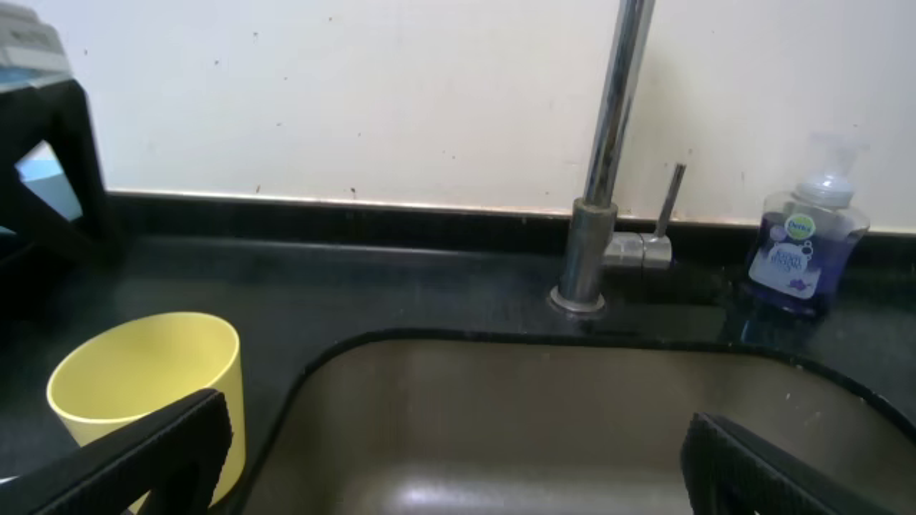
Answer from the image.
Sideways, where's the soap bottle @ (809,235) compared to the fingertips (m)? 0.271 m to the right or so.
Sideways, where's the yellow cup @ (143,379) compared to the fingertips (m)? 0.166 m to the left or so.
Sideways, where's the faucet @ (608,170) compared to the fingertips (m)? 0.093 m to the right or so.
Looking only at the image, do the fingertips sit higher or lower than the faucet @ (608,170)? In the image, the fingertips appear lower than the faucet @ (608,170).
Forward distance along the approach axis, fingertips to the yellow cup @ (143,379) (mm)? 86 mm more.
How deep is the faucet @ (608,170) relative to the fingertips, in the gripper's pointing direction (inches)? 10.3 in from the fingertips.
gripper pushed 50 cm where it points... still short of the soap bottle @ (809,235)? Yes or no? No.
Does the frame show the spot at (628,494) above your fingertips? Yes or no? No.
